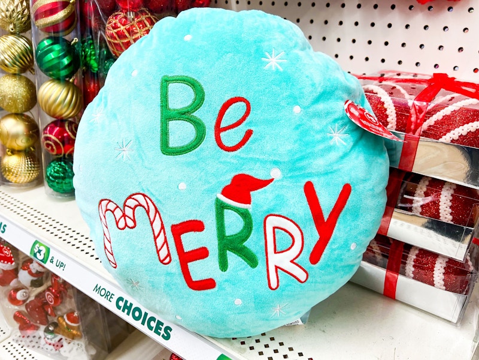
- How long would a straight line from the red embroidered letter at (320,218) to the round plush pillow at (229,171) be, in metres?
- 0.102 meters
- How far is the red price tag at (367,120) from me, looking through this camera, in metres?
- 0.589 meters
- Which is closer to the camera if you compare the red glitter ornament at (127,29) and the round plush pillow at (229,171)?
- the round plush pillow
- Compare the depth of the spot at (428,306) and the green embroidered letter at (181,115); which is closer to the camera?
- the green embroidered letter at (181,115)
